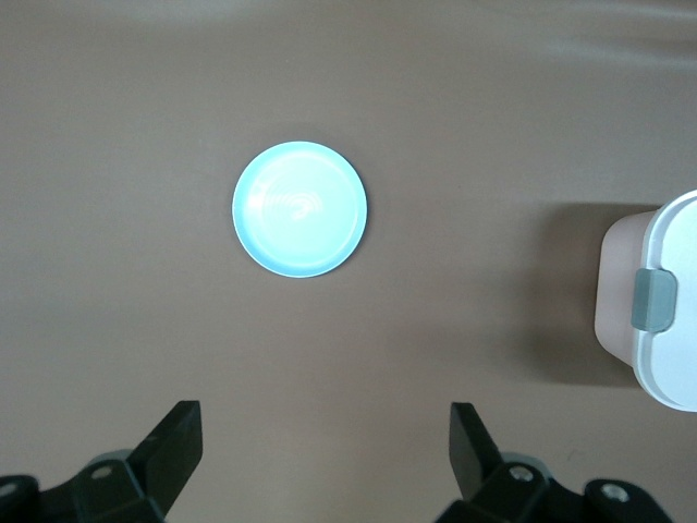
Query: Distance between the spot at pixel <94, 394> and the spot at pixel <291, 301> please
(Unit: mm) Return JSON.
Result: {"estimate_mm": 333}
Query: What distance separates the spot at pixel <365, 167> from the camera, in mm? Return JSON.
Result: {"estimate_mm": 587}
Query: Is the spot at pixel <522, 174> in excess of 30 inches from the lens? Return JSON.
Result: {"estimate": false}
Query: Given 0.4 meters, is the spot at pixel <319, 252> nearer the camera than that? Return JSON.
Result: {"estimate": false}
